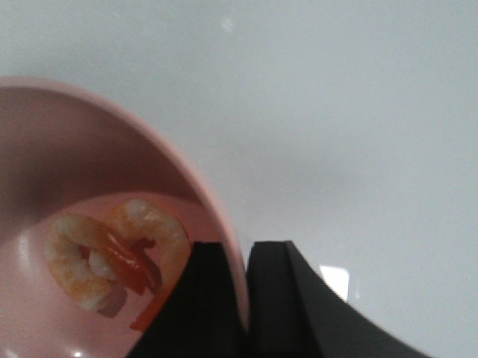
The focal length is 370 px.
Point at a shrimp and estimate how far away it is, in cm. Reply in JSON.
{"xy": [88, 279], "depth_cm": 16.4}
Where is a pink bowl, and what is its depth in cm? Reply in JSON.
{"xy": [77, 153], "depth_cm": 15.1}
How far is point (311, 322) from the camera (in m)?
0.07
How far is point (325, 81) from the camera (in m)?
0.20
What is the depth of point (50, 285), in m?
0.17
